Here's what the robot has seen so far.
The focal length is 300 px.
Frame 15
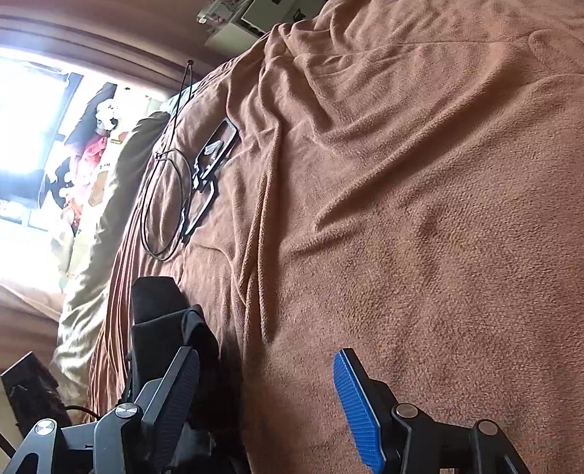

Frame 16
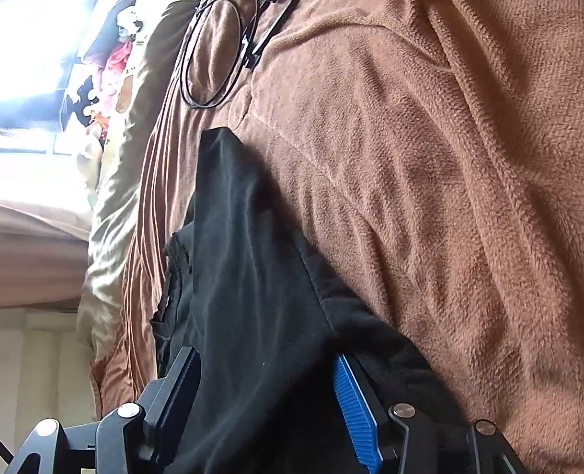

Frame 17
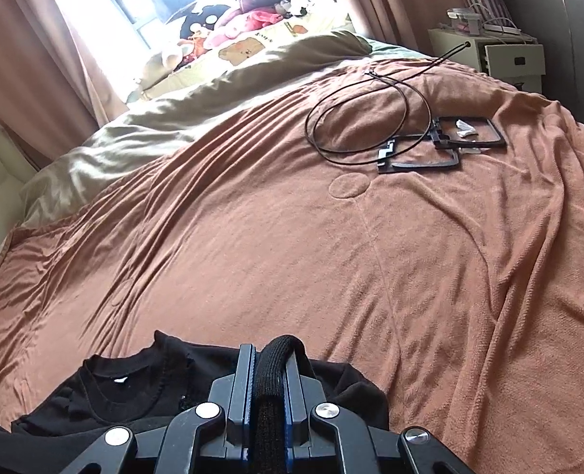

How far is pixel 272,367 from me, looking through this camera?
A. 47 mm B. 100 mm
B
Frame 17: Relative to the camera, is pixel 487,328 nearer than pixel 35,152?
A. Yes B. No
A
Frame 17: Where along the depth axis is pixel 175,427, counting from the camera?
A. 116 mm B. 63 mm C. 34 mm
B
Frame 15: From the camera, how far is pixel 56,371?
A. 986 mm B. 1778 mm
A
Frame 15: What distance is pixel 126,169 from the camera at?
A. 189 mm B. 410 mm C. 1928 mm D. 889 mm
D
